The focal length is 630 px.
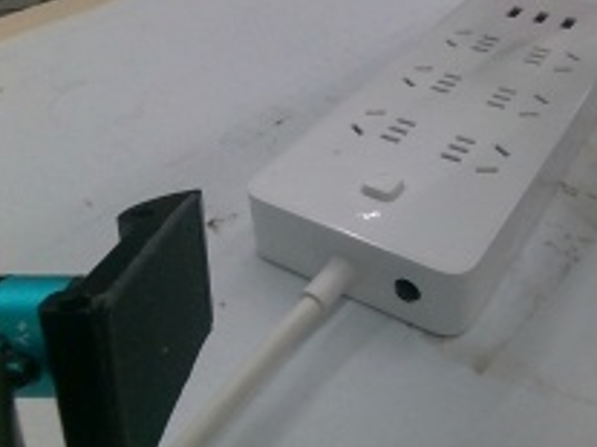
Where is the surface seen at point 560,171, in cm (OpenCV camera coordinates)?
(10.8, -2.1, 24.8)

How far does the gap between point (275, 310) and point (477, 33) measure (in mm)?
174

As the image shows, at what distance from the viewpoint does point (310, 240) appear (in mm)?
213

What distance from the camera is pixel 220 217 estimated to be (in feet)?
0.850

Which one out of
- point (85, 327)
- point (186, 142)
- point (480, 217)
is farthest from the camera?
point (186, 142)

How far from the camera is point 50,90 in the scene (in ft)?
1.165

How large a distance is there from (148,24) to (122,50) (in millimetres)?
37

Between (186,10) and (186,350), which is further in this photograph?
(186,10)

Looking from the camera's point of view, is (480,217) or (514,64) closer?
(480,217)

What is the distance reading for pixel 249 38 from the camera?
1.255ft

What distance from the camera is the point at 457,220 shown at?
0.199 metres

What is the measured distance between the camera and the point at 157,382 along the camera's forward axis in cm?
8.8

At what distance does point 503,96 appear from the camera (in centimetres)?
25.3

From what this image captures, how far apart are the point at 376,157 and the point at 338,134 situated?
0.071 feet

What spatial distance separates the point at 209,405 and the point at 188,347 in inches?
3.50

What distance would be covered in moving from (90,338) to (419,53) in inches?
9.68

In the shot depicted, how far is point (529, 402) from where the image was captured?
0.180 m

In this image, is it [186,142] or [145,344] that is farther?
[186,142]

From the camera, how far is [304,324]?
194 mm

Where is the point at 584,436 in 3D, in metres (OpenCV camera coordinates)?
(0.081, 0.061, 0.170)

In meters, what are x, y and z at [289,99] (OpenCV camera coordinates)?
(-0.004, -0.064, 0.325)

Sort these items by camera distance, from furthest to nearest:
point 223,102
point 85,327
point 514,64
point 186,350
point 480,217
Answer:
1. point 223,102
2. point 514,64
3. point 480,217
4. point 186,350
5. point 85,327

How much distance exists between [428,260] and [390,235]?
16 millimetres
